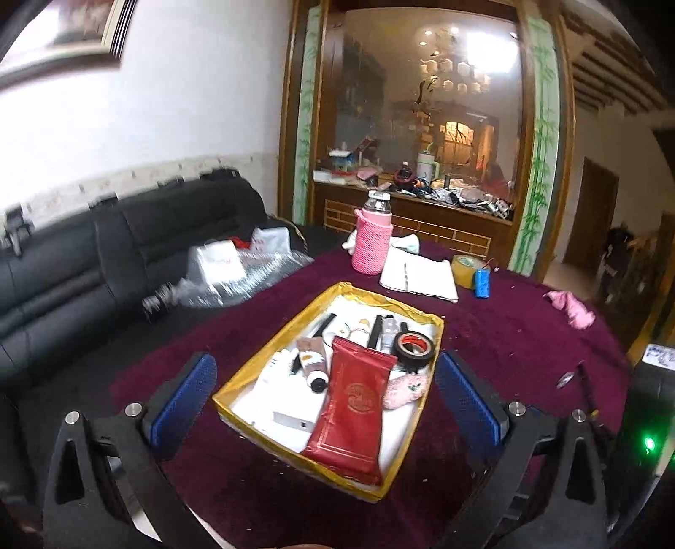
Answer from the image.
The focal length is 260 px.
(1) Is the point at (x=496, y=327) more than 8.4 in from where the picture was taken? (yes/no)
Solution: Yes.
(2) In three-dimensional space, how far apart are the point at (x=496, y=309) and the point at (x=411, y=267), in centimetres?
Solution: They're about 23.1 cm apart.
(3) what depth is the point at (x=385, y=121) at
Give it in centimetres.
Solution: It's roughly 134.8 cm from the lens.
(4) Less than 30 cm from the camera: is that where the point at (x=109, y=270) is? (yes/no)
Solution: No.
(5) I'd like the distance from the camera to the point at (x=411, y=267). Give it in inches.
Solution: I'd estimate 23.9 in.
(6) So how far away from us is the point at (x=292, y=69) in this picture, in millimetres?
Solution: Close to 1315 mm.
